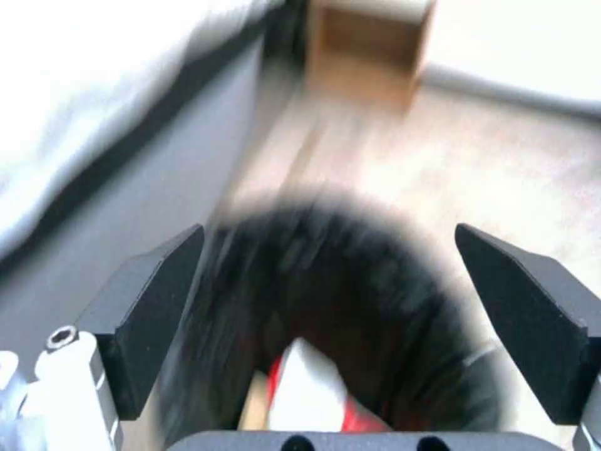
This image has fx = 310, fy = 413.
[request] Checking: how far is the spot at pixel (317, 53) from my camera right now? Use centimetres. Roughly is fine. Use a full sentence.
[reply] The camera is separated from the spot at pixel (317, 53) by 116cm.
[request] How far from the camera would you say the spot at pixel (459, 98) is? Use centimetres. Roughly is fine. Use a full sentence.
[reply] Along the camera's viewing axis, the spot at pixel (459, 98) is 135cm out.
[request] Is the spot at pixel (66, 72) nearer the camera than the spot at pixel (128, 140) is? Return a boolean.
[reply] true
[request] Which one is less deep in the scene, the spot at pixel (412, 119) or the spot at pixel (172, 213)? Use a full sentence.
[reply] Of the spot at pixel (412, 119) and the spot at pixel (172, 213), the one in front from the camera's view is the spot at pixel (172, 213).
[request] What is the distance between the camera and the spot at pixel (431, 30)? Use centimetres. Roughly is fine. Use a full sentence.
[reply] The spot at pixel (431, 30) appears at a camera distance of 128cm.
